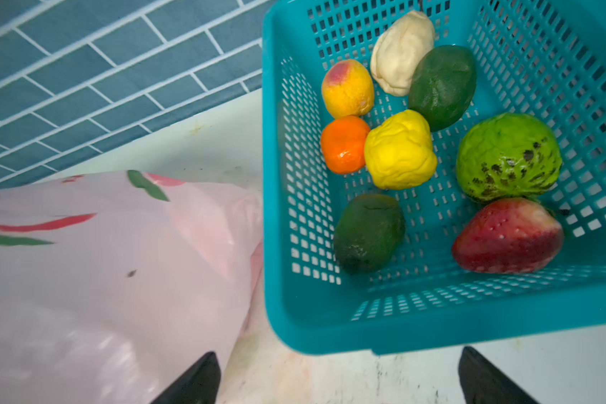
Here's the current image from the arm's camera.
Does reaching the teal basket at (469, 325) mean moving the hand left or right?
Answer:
right
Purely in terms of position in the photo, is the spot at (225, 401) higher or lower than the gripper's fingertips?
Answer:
lower
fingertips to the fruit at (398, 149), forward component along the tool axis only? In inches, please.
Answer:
6.2 inches
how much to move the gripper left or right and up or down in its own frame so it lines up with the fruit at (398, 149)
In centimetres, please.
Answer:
6.0 centimetres right, 4.5 centimetres up
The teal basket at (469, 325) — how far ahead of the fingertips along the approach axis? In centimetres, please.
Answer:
2.5 centimetres
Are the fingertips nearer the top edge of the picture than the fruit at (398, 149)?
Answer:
no
